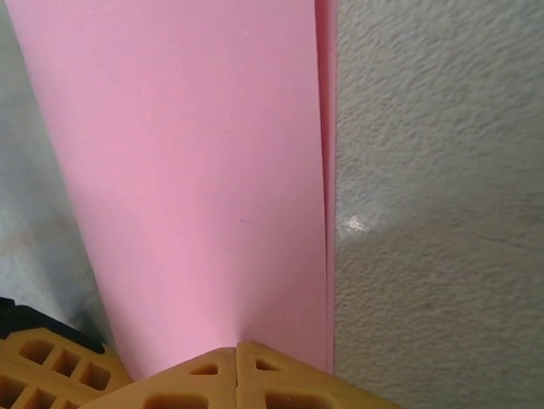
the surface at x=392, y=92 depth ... 48 mm
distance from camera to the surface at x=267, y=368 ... 81 mm
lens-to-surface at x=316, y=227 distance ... 64 mm
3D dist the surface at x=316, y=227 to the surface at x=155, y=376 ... 40 mm
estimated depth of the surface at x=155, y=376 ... 75 mm
